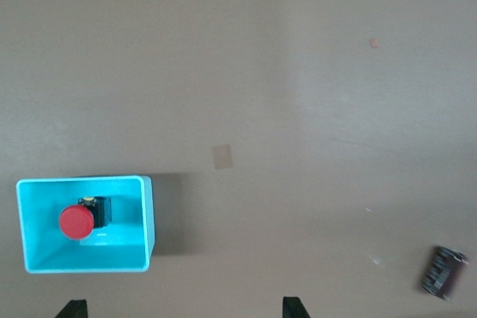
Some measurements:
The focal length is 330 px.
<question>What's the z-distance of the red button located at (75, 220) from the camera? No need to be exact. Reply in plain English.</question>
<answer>The red button located at (75, 220) sits 354 millimetres from the camera.</answer>
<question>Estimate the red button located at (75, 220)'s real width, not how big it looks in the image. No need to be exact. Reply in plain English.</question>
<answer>In reality, the red button located at (75, 220) is 37 millimetres wide.</answer>
